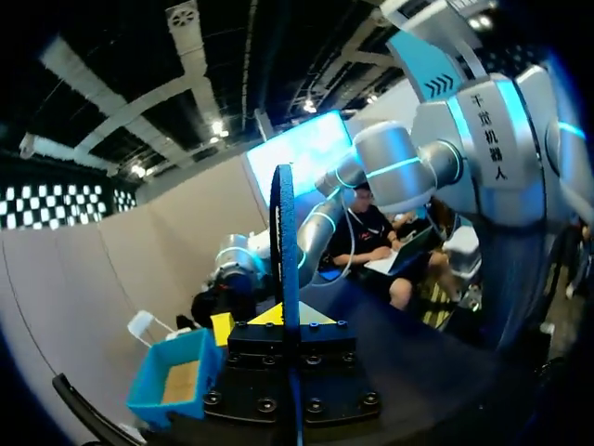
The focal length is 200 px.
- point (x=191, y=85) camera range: 167in
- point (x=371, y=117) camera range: 97in
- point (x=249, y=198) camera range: 87in
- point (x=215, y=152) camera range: 315in
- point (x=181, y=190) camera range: 82in
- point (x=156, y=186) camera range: 299in
